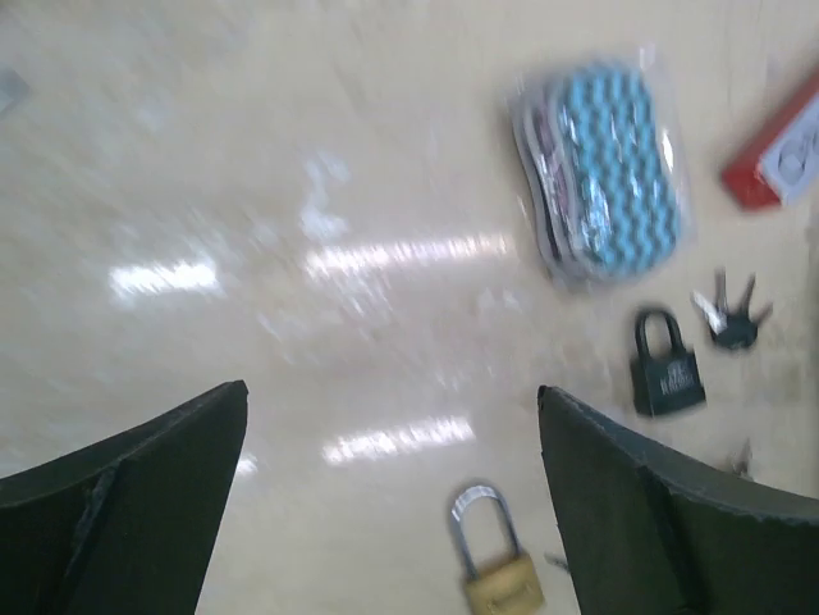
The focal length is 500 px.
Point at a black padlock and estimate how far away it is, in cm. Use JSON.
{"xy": [667, 381], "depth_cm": 40.0}
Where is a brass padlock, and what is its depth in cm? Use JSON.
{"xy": [504, 588], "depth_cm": 38.0}
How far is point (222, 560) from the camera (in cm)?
34.0
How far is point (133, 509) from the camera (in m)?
0.088
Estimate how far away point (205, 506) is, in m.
0.118
